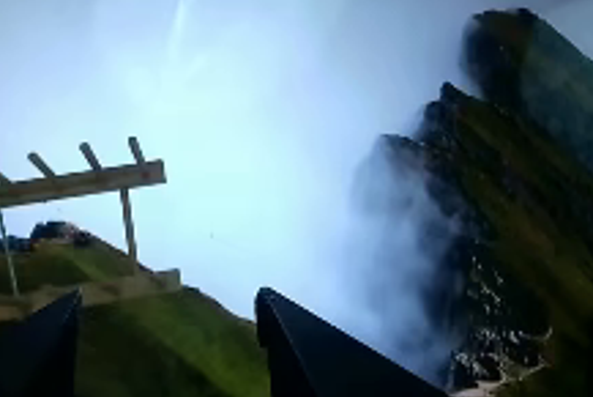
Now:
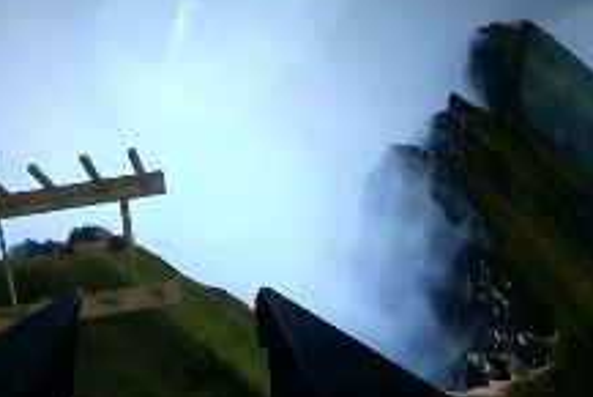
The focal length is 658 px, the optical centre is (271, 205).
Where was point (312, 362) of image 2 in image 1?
on the gripper
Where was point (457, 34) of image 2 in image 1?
[452, 27]
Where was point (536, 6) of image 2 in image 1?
[531, 0]
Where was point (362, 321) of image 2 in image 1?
[356, 313]
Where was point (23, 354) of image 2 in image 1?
on the gripper
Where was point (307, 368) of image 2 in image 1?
on the gripper
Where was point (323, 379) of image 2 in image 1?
on the gripper
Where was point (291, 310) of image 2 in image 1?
on the gripper
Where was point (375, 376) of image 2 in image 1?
on the gripper
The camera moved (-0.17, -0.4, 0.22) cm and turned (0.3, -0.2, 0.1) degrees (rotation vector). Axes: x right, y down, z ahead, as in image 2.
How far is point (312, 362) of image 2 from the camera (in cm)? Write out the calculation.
Same point in image 1: it moves with the camera, so can't triangulate
Depth by eye ~ 12.2 cm
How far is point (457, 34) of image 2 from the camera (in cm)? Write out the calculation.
Same point in image 1: (452, 27)
Lens distortion: small
Without the rotation = (452, 27) rotated by (-0.3, 0.2, -0.1) degrees = (454, 30)
Shift in y = 30 - 34 = -4 px, too small to triangulate
Depth by eye ~ 60.9 cm
